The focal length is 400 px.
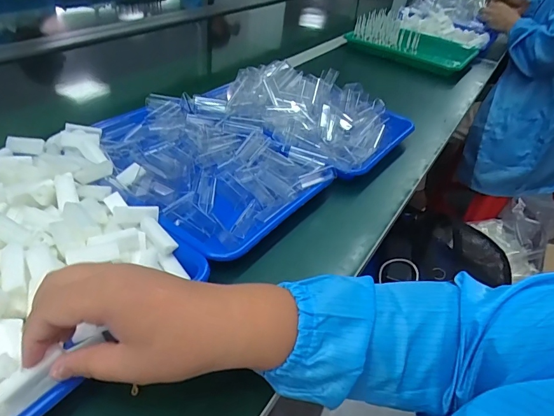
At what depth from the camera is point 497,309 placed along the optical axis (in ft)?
1.06

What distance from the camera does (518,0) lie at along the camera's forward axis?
52.65 inches

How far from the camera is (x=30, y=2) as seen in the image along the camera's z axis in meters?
1.13

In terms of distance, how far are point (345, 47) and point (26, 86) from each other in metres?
1.29

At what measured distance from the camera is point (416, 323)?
1.076 ft

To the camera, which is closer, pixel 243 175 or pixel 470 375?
pixel 470 375

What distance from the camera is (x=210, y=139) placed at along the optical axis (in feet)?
1.90

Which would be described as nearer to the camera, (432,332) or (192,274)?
(432,332)

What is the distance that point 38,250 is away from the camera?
34.7 cm

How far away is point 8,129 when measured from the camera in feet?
5.49

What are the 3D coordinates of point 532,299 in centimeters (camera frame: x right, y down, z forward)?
(19.7, 7.0, 30.9)

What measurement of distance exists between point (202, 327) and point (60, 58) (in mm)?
1625

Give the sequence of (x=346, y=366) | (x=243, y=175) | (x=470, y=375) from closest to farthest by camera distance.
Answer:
1. (x=346, y=366)
2. (x=470, y=375)
3. (x=243, y=175)

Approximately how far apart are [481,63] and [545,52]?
0.15 metres

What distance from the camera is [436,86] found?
1.00 metres

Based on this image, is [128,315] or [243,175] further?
[243,175]

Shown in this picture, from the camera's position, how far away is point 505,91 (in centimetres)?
123.9

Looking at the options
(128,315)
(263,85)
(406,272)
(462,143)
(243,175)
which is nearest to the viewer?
(128,315)

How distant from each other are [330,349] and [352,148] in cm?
37.4

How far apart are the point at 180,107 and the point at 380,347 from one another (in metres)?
0.48

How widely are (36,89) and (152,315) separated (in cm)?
172.6

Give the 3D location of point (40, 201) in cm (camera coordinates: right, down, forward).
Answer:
(-24.8, -0.7, 41.2)

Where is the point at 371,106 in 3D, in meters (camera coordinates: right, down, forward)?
(0.156, -0.167, 0.664)
